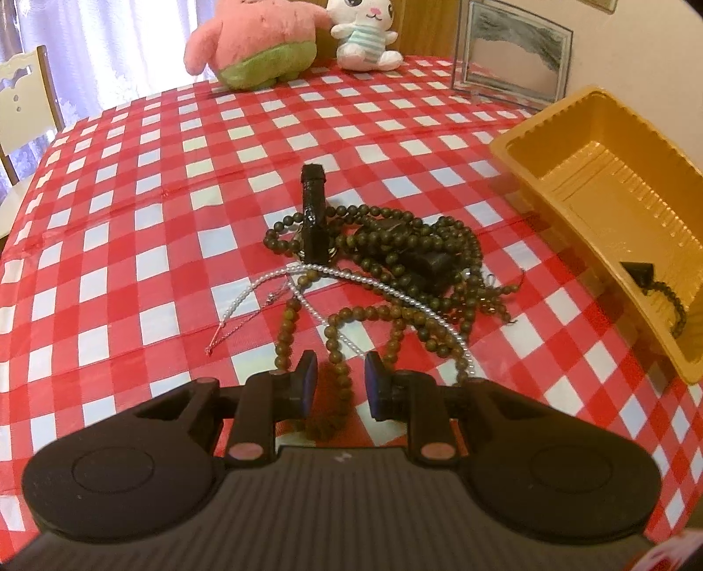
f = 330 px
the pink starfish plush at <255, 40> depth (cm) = 33.5
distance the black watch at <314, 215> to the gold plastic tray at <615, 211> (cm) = 31.1
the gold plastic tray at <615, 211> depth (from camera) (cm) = 25.4
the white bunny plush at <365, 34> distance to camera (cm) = 40.7
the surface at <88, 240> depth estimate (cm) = 22.7
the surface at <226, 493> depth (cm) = 4.7
